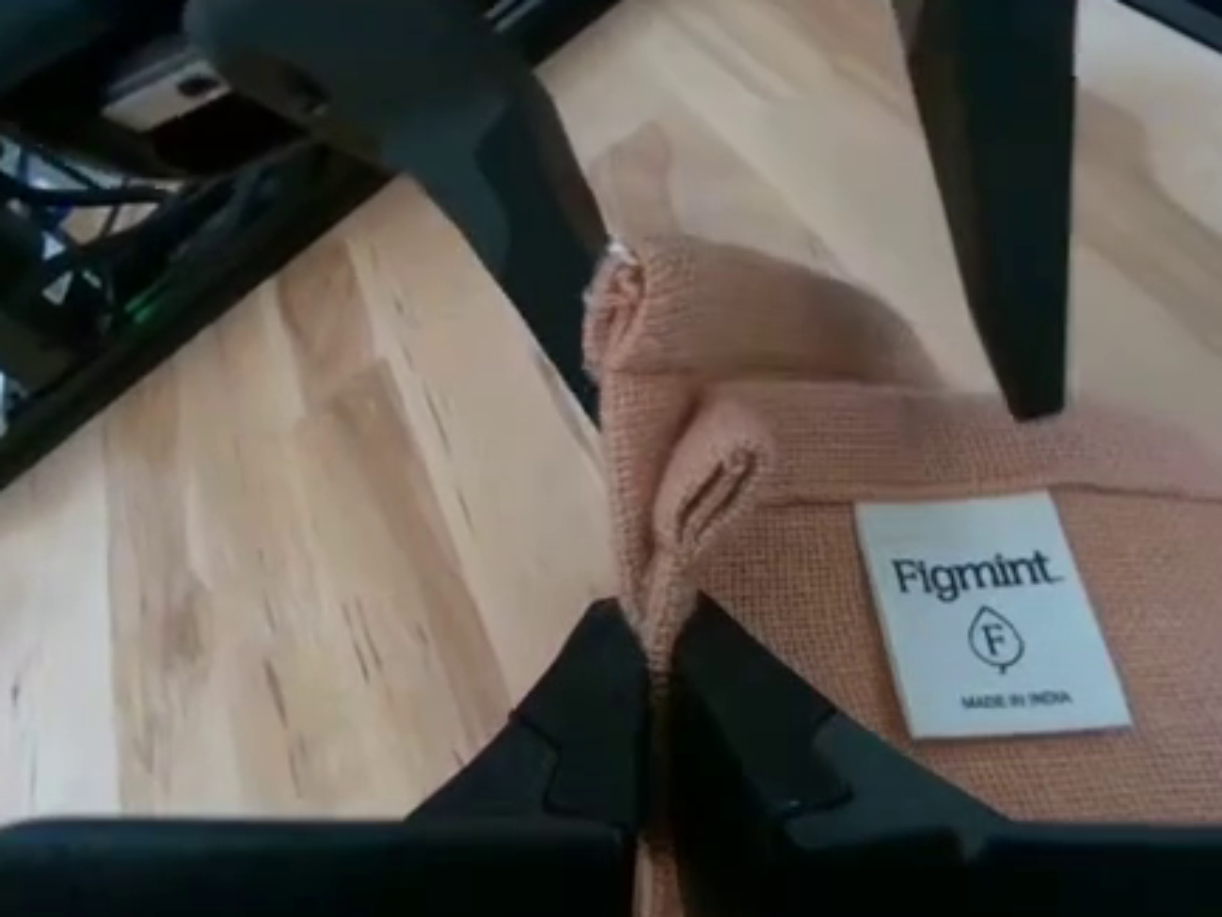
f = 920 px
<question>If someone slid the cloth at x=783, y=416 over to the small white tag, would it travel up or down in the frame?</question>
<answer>down</answer>
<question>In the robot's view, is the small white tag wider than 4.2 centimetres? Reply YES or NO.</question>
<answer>NO</answer>
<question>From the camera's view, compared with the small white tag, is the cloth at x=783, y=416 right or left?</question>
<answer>left</answer>
